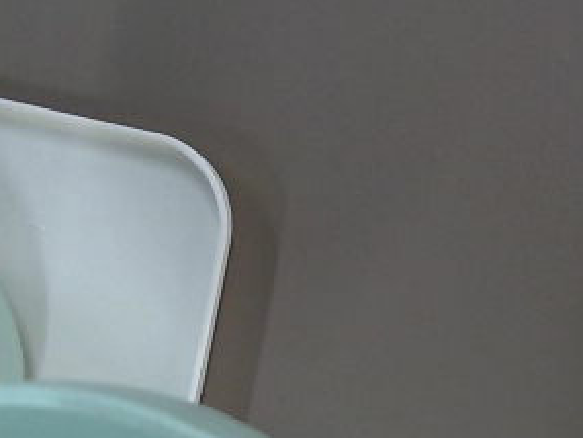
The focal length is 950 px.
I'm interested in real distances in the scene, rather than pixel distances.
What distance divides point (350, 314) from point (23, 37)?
7.03 inches

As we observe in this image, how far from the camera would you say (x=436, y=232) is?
1.114ft

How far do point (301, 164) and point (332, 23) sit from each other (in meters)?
0.053

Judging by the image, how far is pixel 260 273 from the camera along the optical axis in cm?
36.5

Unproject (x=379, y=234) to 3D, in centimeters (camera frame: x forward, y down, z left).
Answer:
(34.8, 0.6, -3.3)

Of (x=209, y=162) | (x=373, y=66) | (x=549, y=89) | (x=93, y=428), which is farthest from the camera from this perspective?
(x=209, y=162)

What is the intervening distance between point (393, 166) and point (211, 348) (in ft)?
0.334

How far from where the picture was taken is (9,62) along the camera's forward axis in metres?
0.407

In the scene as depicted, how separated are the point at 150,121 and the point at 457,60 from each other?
0.125 meters

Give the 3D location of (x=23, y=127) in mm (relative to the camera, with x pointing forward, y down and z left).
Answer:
(402, -37, 109)

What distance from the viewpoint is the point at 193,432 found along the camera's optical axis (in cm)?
19.7

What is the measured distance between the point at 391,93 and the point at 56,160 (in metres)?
0.143

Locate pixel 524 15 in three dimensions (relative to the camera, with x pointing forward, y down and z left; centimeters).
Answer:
(32.8, -7.1, -8.1)

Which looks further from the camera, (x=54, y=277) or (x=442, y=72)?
(x=54, y=277)

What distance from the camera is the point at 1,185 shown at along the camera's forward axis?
0.406 metres

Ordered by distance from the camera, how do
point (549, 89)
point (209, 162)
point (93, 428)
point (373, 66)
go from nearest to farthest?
point (93, 428)
point (549, 89)
point (373, 66)
point (209, 162)

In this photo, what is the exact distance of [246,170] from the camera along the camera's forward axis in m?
0.367

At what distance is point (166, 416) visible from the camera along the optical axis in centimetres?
19.7

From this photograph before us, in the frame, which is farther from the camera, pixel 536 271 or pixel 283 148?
pixel 283 148

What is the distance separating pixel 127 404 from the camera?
19.3 cm

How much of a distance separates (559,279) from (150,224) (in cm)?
16.0

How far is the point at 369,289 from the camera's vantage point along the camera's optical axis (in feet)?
1.146

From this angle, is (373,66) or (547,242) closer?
(547,242)
